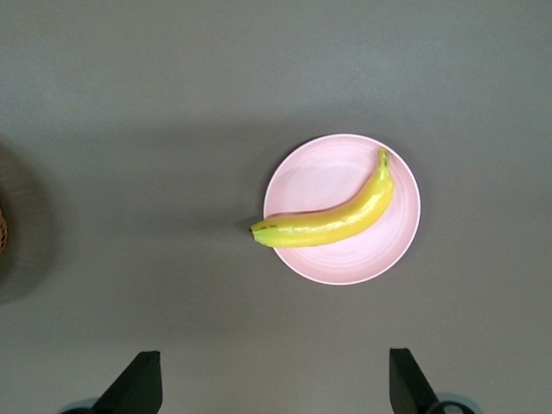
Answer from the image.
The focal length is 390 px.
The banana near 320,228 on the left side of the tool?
no
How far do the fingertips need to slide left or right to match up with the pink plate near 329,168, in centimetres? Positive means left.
-4.9
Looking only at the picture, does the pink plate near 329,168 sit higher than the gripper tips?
yes
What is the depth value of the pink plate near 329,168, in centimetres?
49.2
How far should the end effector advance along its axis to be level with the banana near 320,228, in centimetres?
31.6
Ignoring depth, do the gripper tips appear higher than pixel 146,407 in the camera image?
yes
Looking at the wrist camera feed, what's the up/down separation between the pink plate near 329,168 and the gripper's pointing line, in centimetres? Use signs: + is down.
-7.9
